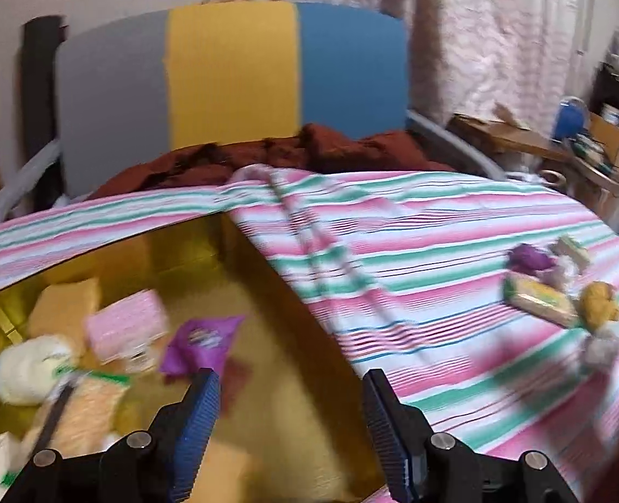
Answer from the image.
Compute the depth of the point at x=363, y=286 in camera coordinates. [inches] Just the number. 12.4
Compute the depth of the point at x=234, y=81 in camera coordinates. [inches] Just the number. 33.6
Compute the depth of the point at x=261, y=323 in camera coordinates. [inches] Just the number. 10.9
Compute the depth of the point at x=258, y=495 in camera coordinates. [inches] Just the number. 6.5
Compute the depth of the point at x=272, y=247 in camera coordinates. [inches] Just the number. 14.2
